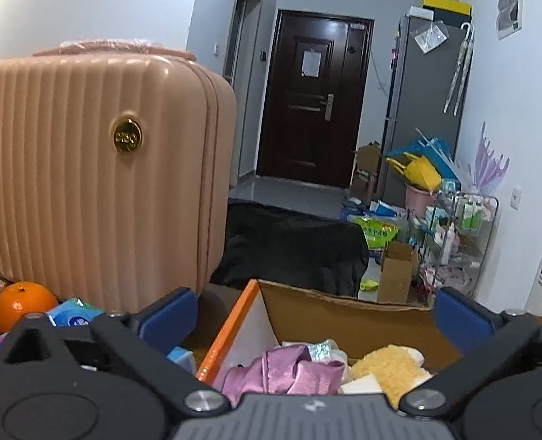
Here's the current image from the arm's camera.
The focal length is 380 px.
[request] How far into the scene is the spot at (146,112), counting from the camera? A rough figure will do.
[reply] Looks like 25 cm.
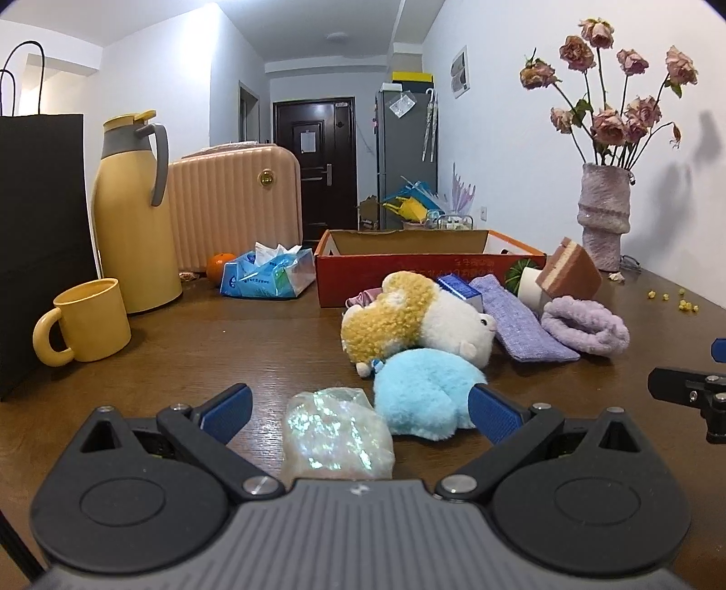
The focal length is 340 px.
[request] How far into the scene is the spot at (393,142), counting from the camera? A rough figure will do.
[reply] Looks like 290 cm.
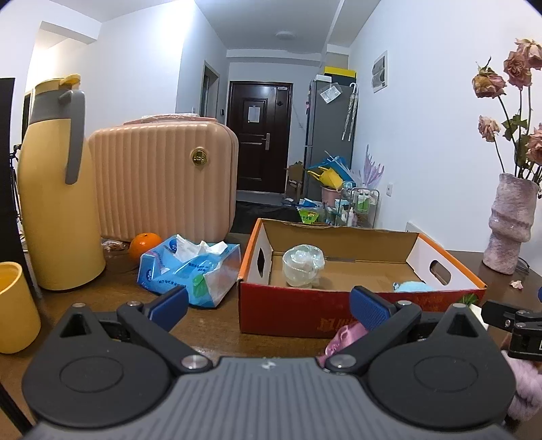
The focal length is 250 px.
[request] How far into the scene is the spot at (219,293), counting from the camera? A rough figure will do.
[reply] Looks like 32 cm.
